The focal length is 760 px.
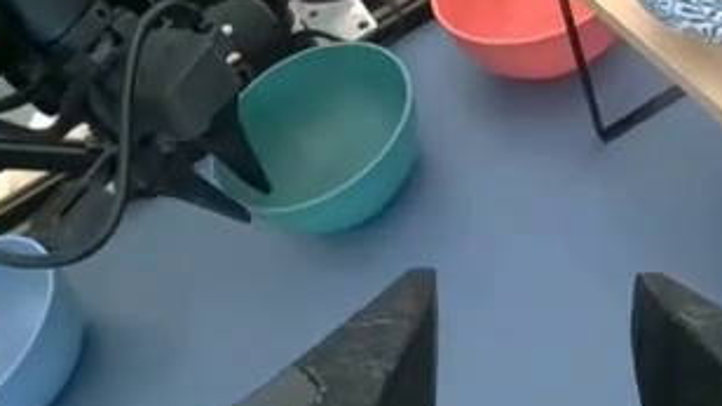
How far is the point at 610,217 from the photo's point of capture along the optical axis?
48.7cm

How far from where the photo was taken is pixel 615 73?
55.2 cm

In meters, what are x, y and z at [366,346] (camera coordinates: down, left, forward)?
(0.015, -0.001, 0.080)

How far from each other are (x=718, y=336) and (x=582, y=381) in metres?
0.38

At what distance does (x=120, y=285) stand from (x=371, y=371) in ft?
2.02

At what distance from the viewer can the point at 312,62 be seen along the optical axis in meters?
0.61

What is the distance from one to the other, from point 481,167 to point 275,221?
0.514 feet

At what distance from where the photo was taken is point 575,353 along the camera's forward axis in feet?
1.45

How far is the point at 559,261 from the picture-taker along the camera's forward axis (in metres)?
0.48

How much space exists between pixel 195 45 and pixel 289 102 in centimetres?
19.2

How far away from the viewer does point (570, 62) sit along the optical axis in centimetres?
52.2

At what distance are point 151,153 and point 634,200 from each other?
0.30 meters

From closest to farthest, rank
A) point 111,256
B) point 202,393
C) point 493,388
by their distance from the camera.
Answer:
1. point 493,388
2. point 202,393
3. point 111,256

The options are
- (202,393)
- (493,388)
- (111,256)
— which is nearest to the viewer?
(493,388)

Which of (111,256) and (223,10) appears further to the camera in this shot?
(111,256)

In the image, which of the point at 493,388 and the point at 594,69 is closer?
the point at 493,388

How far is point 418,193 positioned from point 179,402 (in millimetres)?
224

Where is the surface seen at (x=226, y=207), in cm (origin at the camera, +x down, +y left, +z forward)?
(0.2, 8.4, 50.0)

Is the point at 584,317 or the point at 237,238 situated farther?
the point at 237,238

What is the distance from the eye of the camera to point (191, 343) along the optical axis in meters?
0.58

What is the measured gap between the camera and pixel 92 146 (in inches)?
24.85

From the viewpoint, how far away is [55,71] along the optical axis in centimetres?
41.0

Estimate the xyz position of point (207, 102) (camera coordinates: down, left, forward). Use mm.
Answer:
(-56, 82, 426)
